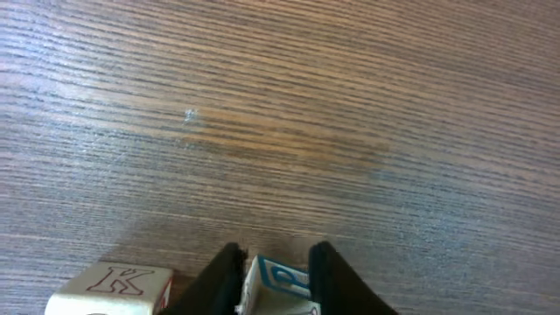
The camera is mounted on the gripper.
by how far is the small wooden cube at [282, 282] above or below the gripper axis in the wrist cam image 11 millimeters down
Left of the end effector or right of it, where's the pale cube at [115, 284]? Left
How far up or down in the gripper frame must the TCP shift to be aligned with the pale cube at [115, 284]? 7 millimeters down
